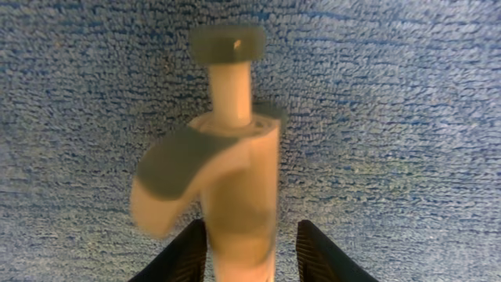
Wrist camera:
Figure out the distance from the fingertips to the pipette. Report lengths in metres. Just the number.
0.018
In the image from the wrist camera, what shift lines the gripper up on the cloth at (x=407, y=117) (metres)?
0.063 to the right, 0.038 up
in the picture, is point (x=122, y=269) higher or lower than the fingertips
lower
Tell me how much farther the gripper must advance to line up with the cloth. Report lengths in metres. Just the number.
0.029
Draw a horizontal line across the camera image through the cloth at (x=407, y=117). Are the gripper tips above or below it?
below
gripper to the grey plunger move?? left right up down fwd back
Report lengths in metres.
0.007 to the left, 0.067 up, 0.017 forward
